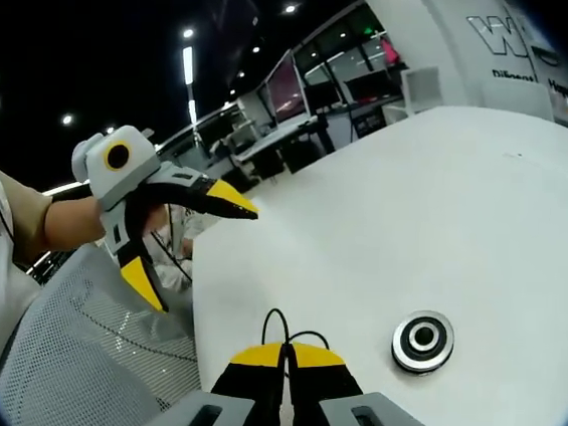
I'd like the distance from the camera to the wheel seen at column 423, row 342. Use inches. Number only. 3.4
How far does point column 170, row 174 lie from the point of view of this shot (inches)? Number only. 7.4
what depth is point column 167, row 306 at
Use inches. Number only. 4.5
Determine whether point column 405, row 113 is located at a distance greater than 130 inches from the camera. no
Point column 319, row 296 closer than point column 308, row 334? no
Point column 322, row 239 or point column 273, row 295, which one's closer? point column 273, row 295
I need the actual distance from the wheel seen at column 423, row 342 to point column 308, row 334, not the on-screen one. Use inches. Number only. 3.7
